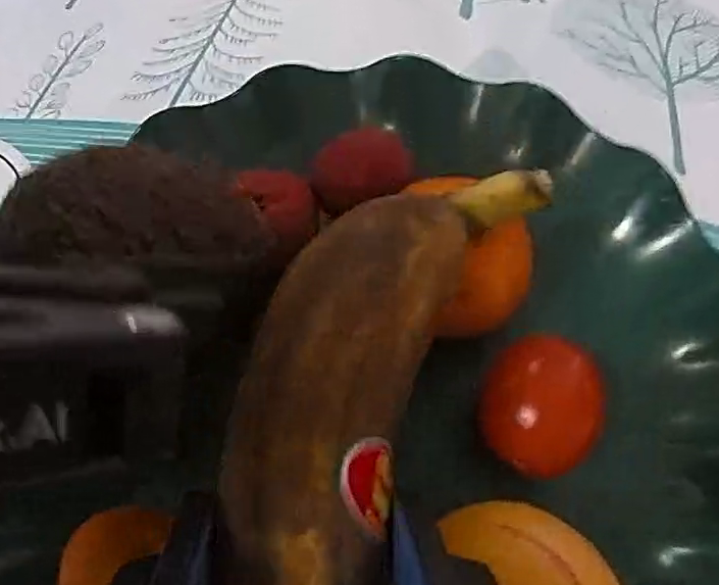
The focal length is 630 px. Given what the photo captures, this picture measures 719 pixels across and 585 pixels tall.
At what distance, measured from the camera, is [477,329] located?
162 mm

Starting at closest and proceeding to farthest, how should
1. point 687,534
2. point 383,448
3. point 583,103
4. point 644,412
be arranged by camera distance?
point 383,448 → point 687,534 → point 644,412 → point 583,103

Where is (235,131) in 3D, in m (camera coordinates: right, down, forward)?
(-0.043, -0.057, 0.212)

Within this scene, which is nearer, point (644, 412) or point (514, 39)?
point (644, 412)

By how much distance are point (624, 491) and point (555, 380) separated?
3.8 cm

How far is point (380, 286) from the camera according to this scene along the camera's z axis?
0.125 meters

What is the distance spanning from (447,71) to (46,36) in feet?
0.766

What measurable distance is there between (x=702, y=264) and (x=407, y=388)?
0.105m

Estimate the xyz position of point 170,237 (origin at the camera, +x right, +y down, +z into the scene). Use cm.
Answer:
(-3.8, -1.2, 12.2)

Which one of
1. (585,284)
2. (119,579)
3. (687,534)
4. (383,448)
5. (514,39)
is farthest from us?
(514,39)

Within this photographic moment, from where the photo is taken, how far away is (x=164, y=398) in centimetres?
6.6

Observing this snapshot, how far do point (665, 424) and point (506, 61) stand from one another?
0.163 m

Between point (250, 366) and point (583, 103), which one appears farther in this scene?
point (583, 103)

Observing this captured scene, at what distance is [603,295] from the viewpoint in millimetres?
177

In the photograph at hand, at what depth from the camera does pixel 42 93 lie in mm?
272

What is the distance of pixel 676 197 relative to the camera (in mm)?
175

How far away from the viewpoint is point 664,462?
14.9cm

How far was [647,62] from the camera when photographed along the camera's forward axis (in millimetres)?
242

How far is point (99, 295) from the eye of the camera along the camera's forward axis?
3.24 inches

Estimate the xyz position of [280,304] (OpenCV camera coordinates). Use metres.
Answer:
(-0.015, 0.002, 0.122)

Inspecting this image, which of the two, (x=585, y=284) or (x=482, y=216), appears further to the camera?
(x=585, y=284)

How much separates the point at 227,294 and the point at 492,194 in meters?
0.064

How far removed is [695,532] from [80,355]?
15.0 cm
